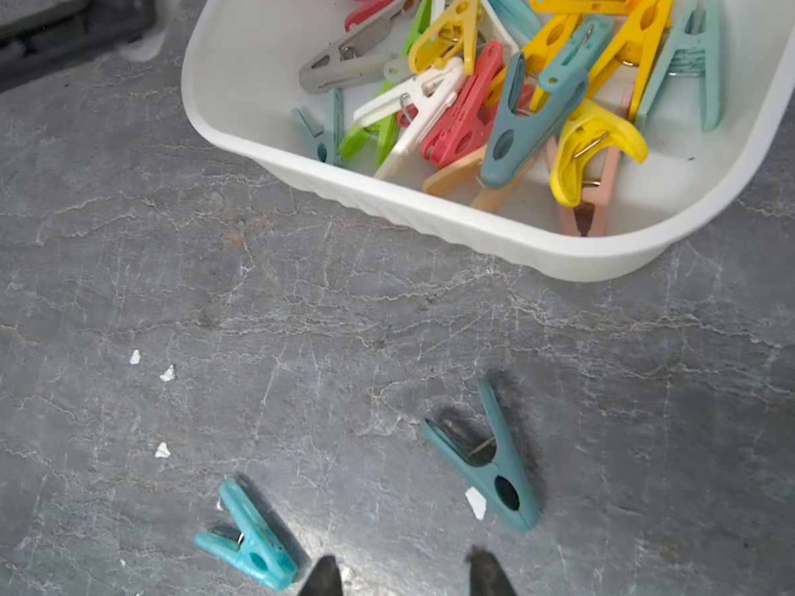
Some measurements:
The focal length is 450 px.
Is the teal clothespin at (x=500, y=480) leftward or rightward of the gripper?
Right.
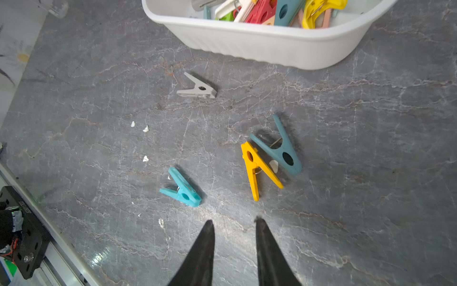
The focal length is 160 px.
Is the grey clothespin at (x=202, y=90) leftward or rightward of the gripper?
Left.
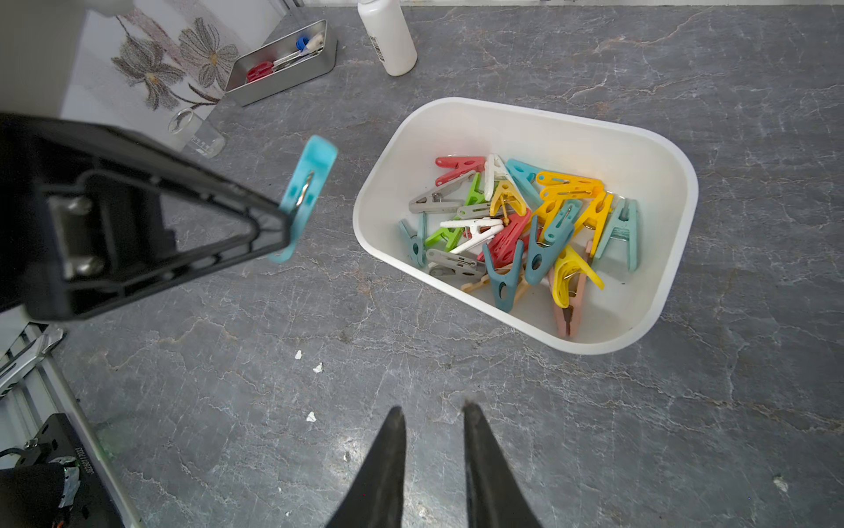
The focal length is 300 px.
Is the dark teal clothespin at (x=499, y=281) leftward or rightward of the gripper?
Right.
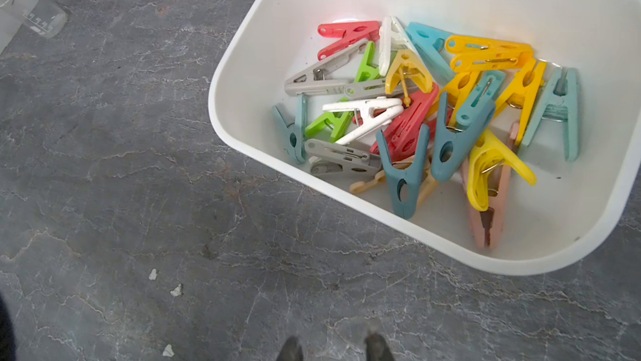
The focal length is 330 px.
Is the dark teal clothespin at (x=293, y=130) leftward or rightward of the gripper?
Left.
